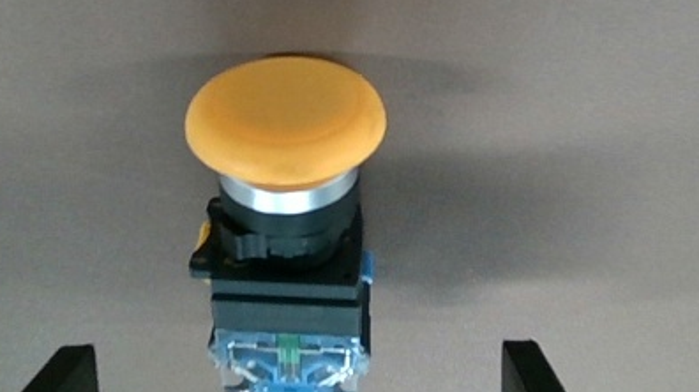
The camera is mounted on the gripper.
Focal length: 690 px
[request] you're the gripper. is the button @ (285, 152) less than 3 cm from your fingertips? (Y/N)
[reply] N.
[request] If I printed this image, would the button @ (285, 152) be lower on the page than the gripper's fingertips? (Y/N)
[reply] N.
